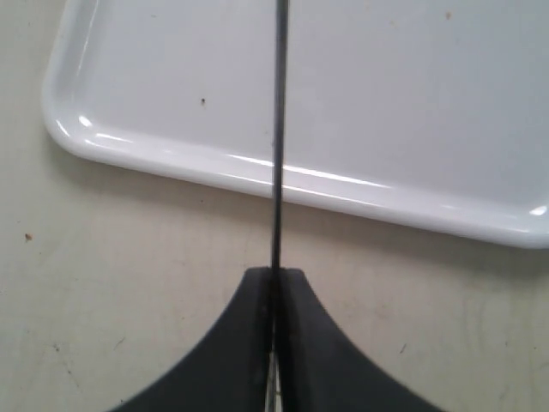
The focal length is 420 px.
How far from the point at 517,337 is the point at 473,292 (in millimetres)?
26

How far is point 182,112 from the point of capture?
20.6 centimetres

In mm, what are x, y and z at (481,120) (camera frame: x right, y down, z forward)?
(97, -31, 198)

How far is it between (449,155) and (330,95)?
0.203ft

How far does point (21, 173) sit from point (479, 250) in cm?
21.9

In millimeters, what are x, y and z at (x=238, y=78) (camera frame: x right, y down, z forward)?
(-17, -53, 207)

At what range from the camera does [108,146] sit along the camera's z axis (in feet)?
0.657

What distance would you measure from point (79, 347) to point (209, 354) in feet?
0.494

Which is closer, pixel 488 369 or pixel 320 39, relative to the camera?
pixel 488 369

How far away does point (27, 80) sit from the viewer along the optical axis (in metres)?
0.216

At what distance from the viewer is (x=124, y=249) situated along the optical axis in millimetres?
201

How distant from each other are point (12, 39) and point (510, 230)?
10.18 inches

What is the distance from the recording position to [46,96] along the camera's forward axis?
204mm

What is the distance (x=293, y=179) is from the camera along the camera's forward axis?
19.6 centimetres

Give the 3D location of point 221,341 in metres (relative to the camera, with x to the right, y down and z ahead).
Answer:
(-0.009, 0.029, 0.079)

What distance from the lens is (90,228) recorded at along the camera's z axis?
0.666 feet

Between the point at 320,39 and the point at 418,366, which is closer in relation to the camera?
the point at 418,366

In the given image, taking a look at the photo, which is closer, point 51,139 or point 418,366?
point 418,366

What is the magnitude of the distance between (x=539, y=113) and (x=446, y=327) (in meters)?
0.106

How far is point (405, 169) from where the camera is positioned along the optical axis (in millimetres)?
197

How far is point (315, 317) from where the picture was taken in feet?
0.291
